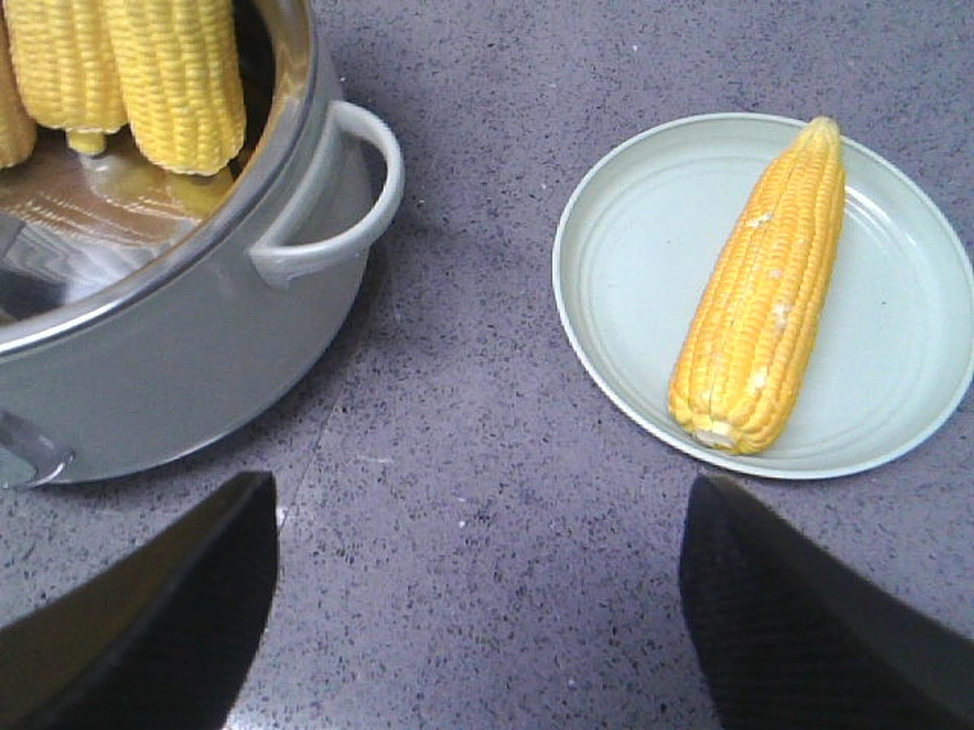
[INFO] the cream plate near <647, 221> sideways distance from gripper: Right: 3.4 inches.
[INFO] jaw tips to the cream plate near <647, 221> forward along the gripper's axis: 11.3 inches.
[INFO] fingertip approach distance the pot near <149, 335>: 5.2 inches.
